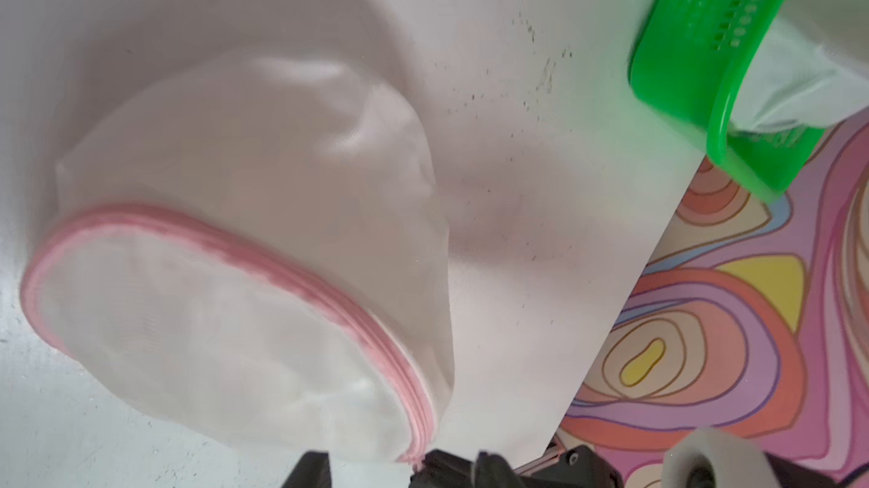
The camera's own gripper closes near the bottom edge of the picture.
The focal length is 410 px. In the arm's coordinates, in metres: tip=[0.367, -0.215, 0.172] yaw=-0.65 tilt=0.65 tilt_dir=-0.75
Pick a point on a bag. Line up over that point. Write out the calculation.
Bag: at (255, 240)
Where the gripper would land: (303, 345)
Offset right in the picture ≈ -0.004 m
Offset up in the picture ≈ 0.031 m
Picture right, in the arm's axes = (cos(yaw), sin(yaw)) = (cos(-0.65), sin(-0.65)) = (0.796, -0.605)
Picture up, in the arm's axes = (-sin(yaw), cos(yaw)) = (0.605, 0.796)
Move = offset right · picture right + offset up · picture up = -0.004 · (0.796, -0.605) + 0.031 · (0.605, 0.796) = (0.016, 0.027) m
Target = tip + move = (0.367, -0.215) + (0.016, 0.027) = (0.383, -0.188) m
Distance to move = √(0.016² + 0.027²) = 0.031 m
Already lined up (within 0.02 m)? 0.031 ≥ 0.02, so no
